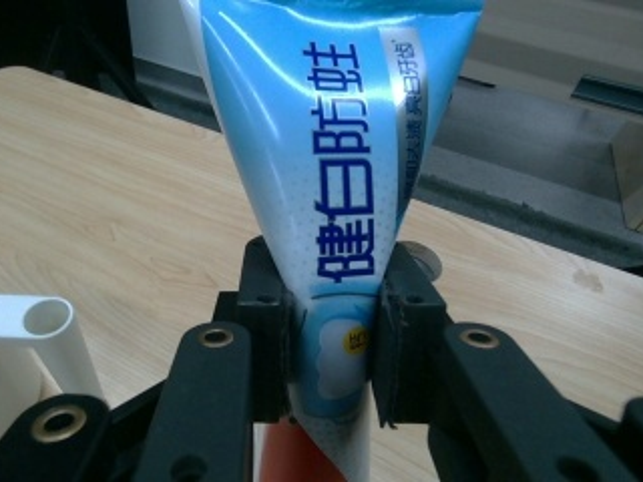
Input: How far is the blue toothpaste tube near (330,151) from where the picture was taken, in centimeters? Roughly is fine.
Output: 8 centimeters
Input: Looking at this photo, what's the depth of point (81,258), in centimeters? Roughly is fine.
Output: 33 centimeters
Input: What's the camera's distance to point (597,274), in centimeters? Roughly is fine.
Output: 41 centimeters
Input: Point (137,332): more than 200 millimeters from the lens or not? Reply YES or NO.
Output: YES
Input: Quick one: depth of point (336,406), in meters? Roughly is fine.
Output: 0.09 meters
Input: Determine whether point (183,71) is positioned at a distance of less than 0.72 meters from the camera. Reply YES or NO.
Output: NO
